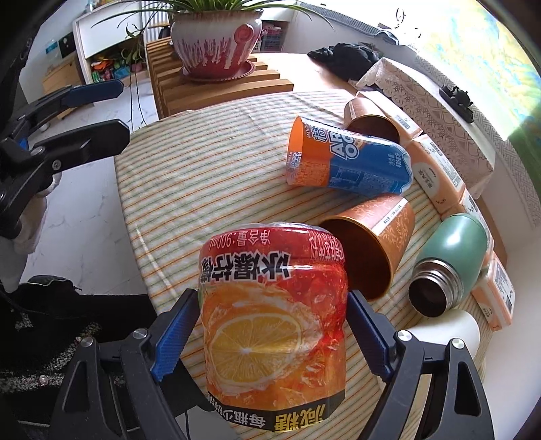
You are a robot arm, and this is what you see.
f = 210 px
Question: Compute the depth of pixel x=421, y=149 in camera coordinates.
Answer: Seen from the camera, pixel x=421, y=149 lies at a depth of 8.8 in.

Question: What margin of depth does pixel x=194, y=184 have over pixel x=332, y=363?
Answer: In this image, pixel x=194, y=184 is behind pixel x=332, y=363 by roughly 4.3 in.

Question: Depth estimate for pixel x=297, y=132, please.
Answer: The range from the camera to pixel x=297, y=132 is 7.4 in.

